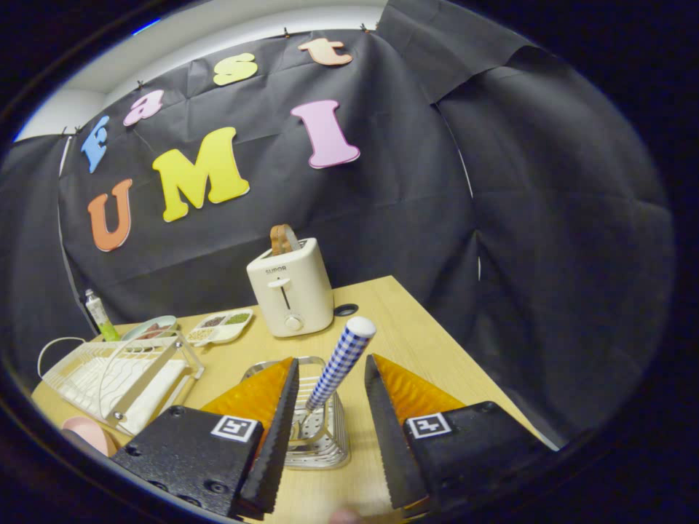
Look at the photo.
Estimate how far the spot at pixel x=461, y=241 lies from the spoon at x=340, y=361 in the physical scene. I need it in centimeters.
79.9

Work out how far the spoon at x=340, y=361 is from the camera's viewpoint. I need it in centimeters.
9.9

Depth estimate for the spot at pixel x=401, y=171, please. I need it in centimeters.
71.6

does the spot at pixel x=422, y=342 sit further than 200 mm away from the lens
yes

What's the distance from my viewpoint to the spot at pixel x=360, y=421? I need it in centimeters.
18.9

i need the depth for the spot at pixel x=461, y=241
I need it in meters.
0.774

